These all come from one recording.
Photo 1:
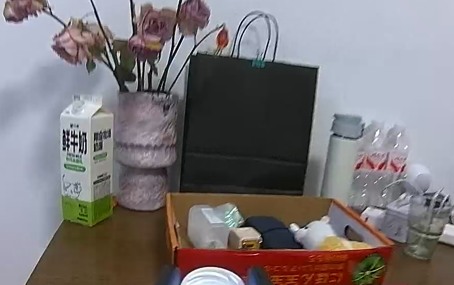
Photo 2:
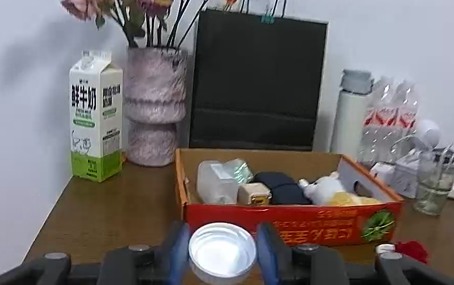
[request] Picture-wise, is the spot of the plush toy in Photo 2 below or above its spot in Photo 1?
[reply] above
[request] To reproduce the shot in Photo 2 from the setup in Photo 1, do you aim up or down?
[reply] down
